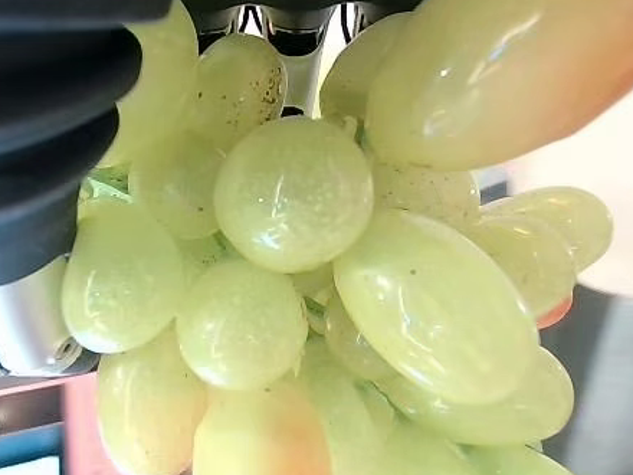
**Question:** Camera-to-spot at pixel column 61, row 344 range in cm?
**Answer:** 8.2

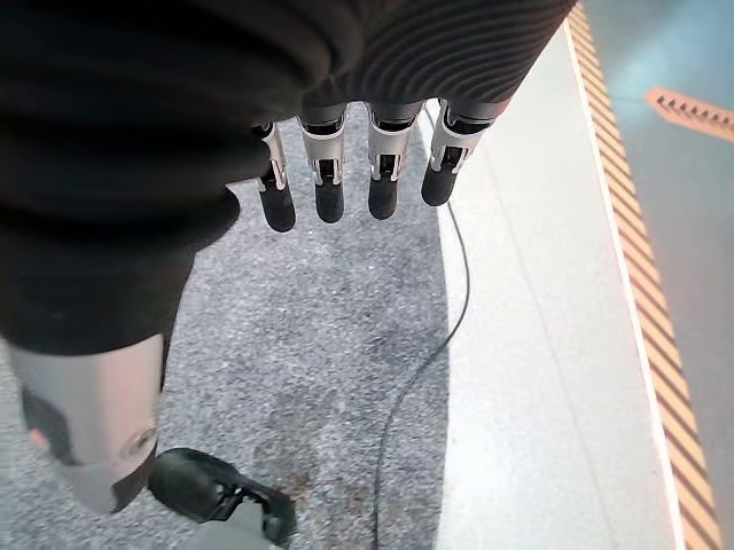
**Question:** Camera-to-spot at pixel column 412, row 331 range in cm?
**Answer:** 64.5

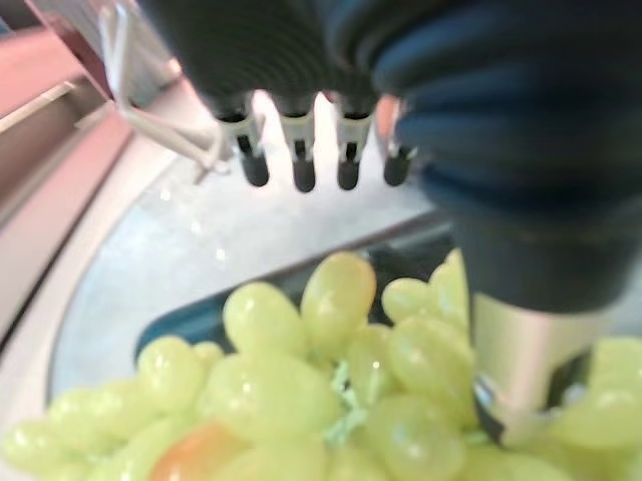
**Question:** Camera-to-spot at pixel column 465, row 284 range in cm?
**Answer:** 6.7

